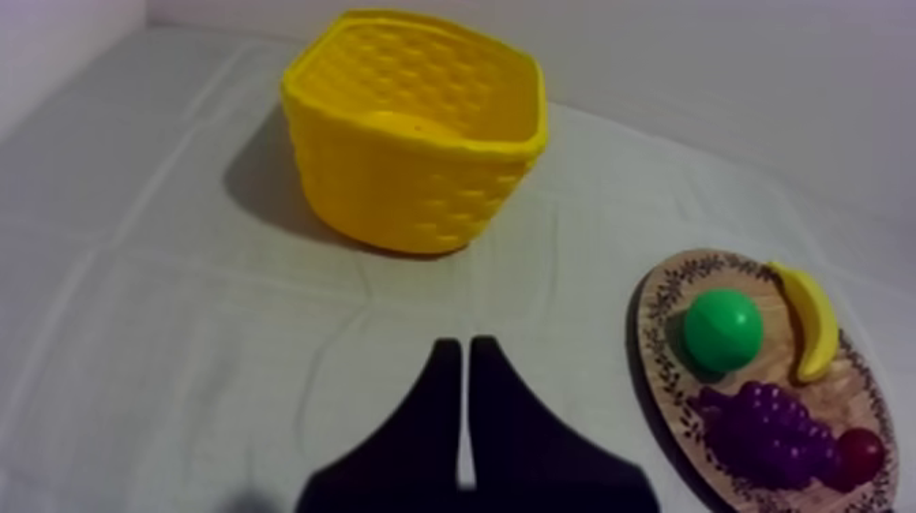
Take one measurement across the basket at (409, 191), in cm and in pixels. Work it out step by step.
Actual size ≈ 18.3 cm
Edges: (281, 90), (527, 172)
Apparent size = sqrt((527 - 281)^2 + (172 - 90)^2) = 259 px
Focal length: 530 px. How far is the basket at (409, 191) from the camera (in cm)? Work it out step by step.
Distance = focal length * actual size / apparent size = 530 * 18.3 / 259 = 37.4 cm
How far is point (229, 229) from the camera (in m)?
0.392
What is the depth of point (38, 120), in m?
0.427
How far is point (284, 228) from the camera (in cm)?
40.8
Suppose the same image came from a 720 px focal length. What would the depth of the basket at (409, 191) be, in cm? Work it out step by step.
Distance = focal length * actual size / apparent size = 720 * 18.3 / 259 = 50.9 cm
